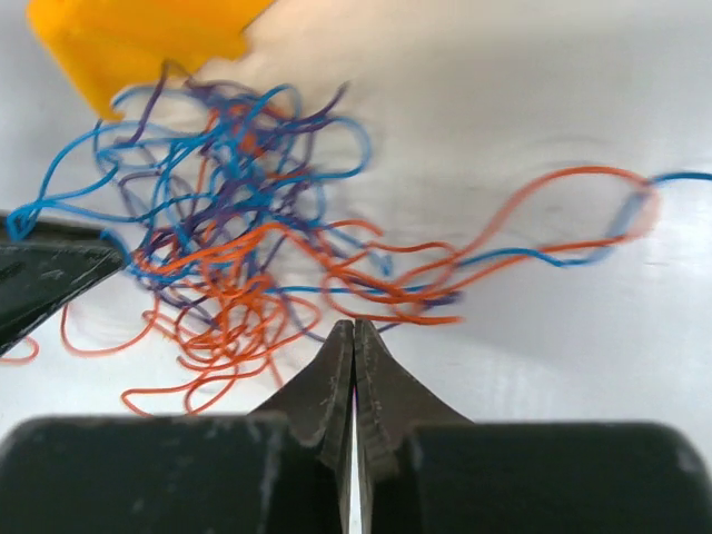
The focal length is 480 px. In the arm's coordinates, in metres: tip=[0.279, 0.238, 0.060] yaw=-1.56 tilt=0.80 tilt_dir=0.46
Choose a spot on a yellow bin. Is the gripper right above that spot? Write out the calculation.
Yellow bin: at (110, 39)
Spot straight below the gripper: (396, 293)
Offset right in the image ≈ -0.074 m
Offset up in the image ≈ 0.088 m
Image right, in the arm's axes = (cos(yaw), sin(yaw)) = (cos(-1.56), sin(-1.56)) = (0.011, -1.000)
Image up, in the arm's axes = (-sin(yaw), cos(yaw)) = (1.000, 0.011)
Move = offset right × image right + offset up × image up = -0.074 × (0.011, -1.000) + 0.088 × (1.000, 0.011) = (0.087, 0.075) m
New position = tip + move = (0.279, 0.238) + (0.087, 0.075) = (0.366, 0.313) m
Distance to move = √(0.087² + 0.075²) = 0.115 m
Lined up (within 0.02 m)? 0.115 ≥ 0.02, so no
